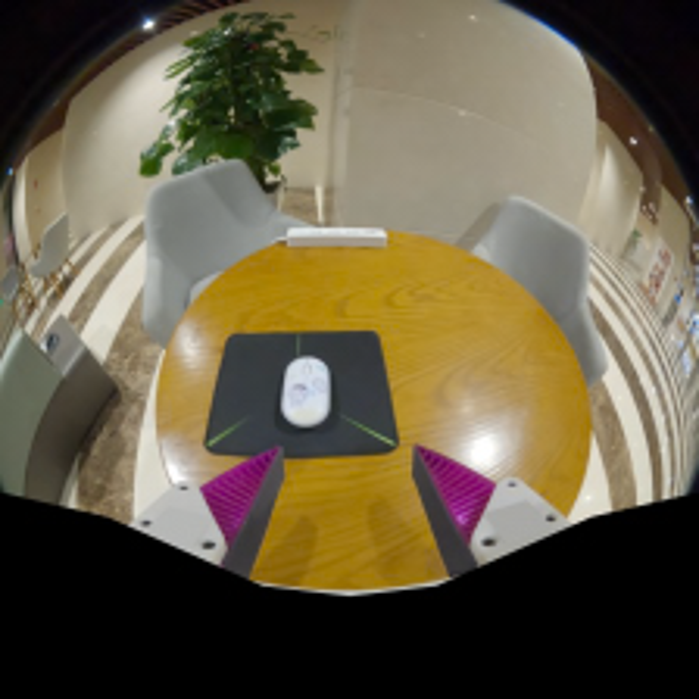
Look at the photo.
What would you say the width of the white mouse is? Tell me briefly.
Probably around 2.3 inches.

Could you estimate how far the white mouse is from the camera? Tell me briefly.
13.7 inches or so.

